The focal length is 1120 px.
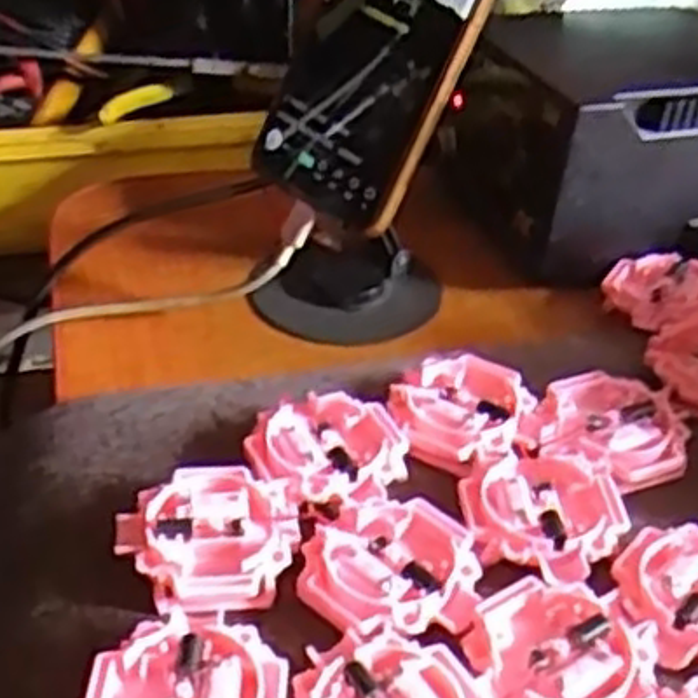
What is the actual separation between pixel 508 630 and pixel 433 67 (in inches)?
8.08

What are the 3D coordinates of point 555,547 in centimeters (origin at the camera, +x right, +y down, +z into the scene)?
(6.6, 6.3, 35.5)

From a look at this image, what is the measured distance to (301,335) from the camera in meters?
0.469

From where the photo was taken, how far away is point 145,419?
40.7 cm

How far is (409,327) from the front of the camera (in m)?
0.476

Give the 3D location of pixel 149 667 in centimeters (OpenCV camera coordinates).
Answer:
(-5.5, 8.8, 31.2)

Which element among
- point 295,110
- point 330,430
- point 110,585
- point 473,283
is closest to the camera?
point 110,585

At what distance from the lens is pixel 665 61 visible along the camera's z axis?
580 millimetres

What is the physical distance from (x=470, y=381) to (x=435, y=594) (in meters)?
0.106

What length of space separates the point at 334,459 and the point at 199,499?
0.048 m

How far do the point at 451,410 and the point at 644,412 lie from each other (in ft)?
0.235

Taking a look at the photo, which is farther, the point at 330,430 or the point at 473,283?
the point at 473,283

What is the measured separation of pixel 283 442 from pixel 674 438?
139mm

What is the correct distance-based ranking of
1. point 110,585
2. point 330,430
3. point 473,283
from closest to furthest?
1. point 110,585
2. point 330,430
3. point 473,283

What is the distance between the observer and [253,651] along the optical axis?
1.028 feet

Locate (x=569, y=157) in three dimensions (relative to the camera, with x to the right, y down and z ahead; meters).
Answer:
(0.091, -0.078, 0.457)

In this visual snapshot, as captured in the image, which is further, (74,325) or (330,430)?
(74,325)

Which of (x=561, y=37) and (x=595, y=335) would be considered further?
(x=561, y=37)

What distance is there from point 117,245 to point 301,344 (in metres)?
0.107

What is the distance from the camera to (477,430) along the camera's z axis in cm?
39.5

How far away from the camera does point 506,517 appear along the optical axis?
36.1 cm

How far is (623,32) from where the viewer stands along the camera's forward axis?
571 millimetres

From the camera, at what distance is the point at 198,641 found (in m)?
0.313
